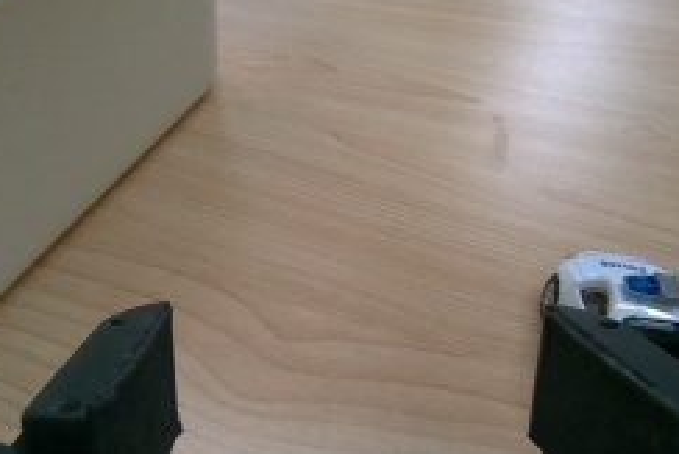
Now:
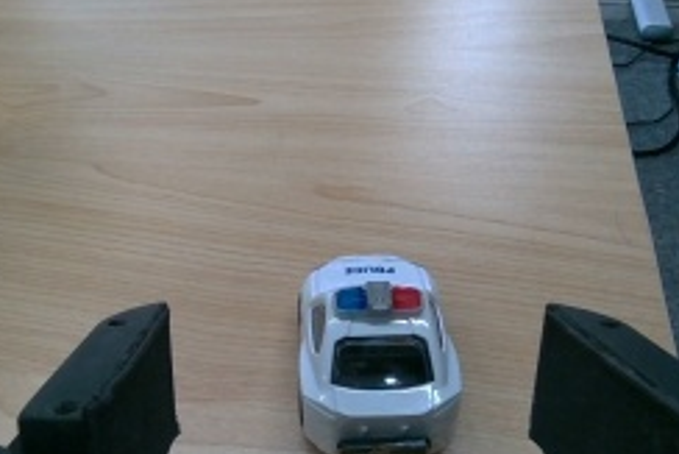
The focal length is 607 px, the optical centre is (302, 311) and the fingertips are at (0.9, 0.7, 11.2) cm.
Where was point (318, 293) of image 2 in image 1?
[589, 277]
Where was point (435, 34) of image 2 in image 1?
[647, 66]
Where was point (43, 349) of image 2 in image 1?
[304, 286]
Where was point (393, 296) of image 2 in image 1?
out of view
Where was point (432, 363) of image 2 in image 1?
out of view
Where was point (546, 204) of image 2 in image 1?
out of view
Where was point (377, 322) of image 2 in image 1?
[662, 309]
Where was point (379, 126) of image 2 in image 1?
[597, 143]
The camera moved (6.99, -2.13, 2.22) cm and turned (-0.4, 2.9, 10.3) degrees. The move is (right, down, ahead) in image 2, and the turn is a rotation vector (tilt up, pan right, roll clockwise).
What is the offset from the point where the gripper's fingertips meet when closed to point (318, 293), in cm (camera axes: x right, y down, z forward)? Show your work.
Same point in image 1: (589, 277)
Lens distortion: small
Without the rotation = (589, 277) rotated by (0.4, -2.9, -10.3) degrees = (542, 227)
Disparity in x = 542 - 318 = 224 px
Pixels from centre = 542 - 302 = 240 px
Depth = (focal length * move right - pixels from centre * move ahead) / disparity = (607 * 6.99 - 240 * 2.22) / 224 = (4242.93 - 532.8) / 224 = 3710.13 / 224 = 16.6 cm
Right of the camera = (x - centre x) * depth / focal length = (318 - 302) * 16.6 / 607 = 0.4 cm
Down from the camera = (y - centre y) * depth / focal length = (293 - 311) * 16.6 / 607 = -0.5 cm
From the fingertips = (right, down, depth) - fingertips = (0.4, -0.5, 16.6) - (0.9, 0.7, 11.2) = (-0.5, -1.2, 5.4) cm
Between the fingers? no
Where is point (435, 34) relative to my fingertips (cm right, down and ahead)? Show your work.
Same point in image 1: (647, 66)
Lens distortion: small
Without the rotation = (647, 66) rotated by (0.4, -2.9, -10.3) degrees = (561, 13)
Disparity in x = 561 - 435 = 126 px
Pixels from centre = 561 - 302 = 259 px
Depth = (focal length * move right - pixels from centre * move ahead) / disparity = (607 * 6.99 - 259 * 2.22) / 126 = (4242.93 - 574.98) / 126 = 3667.95 / 126 = 29.1 cm
Right of the camera = (x - centre x) * depth / focal length = (435 - 302) * 29.1 / 607 = 6.4 cm
Down from the camera = (y - centre y) * depth / focal length = (34 - 311) * 29.1 / 607 = -13.3 cm
From the fingertips = (right, down, depth) - fingertips = (6.4, -13.3, 29.1) - (0.9, 0.7, 11.2) = (5.5, -14.0, 17.9) cm
Between the fingers? no
